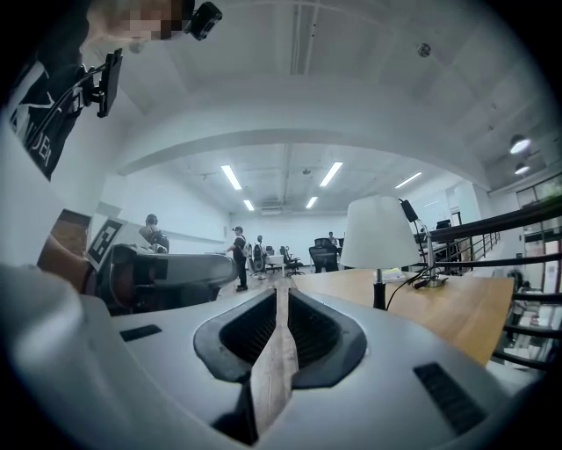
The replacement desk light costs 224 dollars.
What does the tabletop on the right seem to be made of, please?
Light brown wood
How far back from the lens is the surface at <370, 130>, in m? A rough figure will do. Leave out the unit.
1.20
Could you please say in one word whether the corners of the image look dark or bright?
Dark
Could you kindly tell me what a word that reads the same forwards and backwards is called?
A word that reads the same forwards and backwards is called a palindrome.
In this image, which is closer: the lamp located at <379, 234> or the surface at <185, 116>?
lamp located at <379, 234>
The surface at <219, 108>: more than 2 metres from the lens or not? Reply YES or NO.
NO
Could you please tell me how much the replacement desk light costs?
The replacement desk light costs 224 dollars.
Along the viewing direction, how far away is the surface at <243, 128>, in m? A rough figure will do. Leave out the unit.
1.15
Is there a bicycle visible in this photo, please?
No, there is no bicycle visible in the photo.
